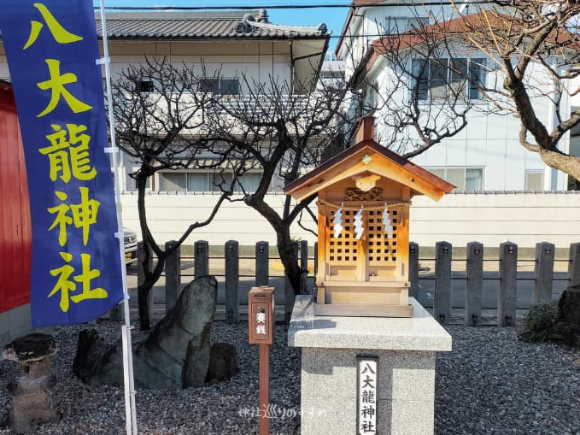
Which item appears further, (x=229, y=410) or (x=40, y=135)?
(x=229, y=410)

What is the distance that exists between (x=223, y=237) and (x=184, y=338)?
37.3 feet

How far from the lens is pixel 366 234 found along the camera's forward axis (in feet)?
13.6

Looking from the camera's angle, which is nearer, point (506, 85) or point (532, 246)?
point (506, 85)

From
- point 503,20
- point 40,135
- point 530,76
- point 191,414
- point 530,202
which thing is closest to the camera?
point 40,135

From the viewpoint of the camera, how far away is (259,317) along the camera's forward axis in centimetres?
358

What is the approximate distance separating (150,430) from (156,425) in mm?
89

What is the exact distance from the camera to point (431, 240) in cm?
1573

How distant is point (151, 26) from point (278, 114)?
14.0 meters

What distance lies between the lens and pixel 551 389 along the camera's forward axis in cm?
505

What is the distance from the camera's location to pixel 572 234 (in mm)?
15416

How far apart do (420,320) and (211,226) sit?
41.7 feet

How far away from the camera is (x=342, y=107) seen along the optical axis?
8834mm

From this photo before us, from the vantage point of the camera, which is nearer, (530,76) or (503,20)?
(503,20)

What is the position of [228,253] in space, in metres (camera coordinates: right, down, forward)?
(-1.06, 0.62, 7.50)

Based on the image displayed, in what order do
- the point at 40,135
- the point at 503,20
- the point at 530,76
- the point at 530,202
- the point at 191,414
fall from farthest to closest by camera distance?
1. the point at 530,202
2. the point at 530,76
3. the point at 503,20
4. the point at 191,414
5. the point at 40,135

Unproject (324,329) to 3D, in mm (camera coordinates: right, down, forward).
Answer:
(291, 957, 3727)

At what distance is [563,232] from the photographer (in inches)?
606

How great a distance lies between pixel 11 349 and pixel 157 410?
1517 mm

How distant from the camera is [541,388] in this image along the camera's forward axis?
507cm

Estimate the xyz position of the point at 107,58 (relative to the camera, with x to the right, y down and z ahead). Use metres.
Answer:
(-1.48, -1.28, 3.49)

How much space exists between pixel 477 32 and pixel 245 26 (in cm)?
1050

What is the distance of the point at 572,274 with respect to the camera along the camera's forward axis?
7.64 m
